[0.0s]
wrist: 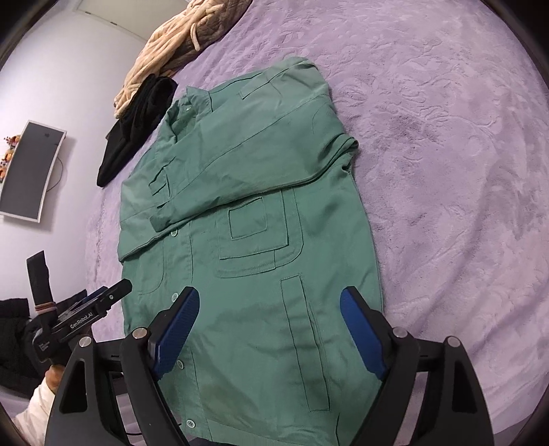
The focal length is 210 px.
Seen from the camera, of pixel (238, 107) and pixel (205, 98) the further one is pixel (205, 98).
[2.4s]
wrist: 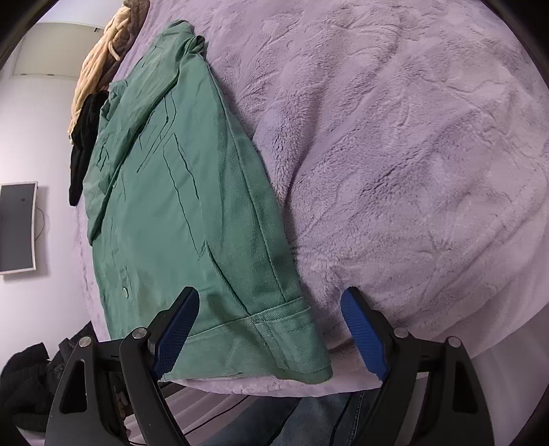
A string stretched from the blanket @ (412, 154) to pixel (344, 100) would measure 4.9 centimetres.
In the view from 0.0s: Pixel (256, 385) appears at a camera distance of 18.0 centimetres.
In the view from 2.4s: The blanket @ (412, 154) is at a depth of 7.8 centimetres.
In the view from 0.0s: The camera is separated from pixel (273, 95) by 25.4 centimetres.
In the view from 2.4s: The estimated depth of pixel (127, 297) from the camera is 23.6 centimetres.
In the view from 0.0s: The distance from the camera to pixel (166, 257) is 32.2 centimetres.
